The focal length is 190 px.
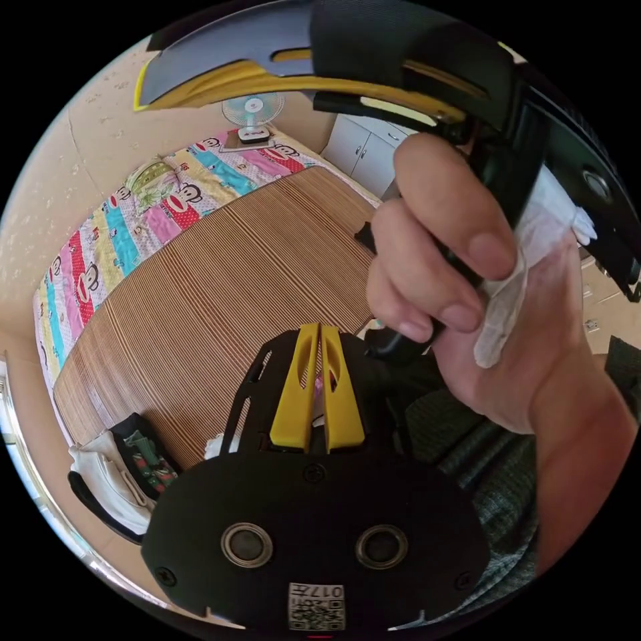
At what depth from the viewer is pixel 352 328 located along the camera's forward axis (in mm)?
709

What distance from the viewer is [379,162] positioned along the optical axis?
1.440 m

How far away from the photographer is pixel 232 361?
580 mm

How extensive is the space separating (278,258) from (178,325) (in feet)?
1.486

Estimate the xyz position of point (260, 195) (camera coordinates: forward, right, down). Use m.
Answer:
(0.760, -0.302, -0.636)

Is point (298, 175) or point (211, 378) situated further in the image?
point (298, 175)

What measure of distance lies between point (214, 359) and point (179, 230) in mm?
611

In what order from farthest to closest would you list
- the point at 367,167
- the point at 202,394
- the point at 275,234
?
the point at 367,167
the point at 275,234
the point at 202,394

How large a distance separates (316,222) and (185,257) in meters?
0.589

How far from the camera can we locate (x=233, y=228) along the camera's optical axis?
691 millimetres

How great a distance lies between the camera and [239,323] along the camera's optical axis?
2.014 feet

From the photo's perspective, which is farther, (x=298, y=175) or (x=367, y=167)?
(x=367, y=167)

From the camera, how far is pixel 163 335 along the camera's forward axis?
533mm

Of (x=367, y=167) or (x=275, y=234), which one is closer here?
(x=275, y=234)

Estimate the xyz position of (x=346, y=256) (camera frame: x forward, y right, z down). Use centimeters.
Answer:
(77.6, 10.3, -29.9)

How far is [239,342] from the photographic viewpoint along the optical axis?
1.969 ft

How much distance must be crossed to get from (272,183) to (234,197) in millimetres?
216

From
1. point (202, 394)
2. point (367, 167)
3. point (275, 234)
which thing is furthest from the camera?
point (367, 167)

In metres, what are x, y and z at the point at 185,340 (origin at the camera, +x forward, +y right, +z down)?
(0.553, -0.474, 0.050)

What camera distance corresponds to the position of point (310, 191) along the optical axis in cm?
82.6

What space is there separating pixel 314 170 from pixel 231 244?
2.248 ft

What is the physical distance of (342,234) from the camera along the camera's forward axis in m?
0.799

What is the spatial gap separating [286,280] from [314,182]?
2.059 ft
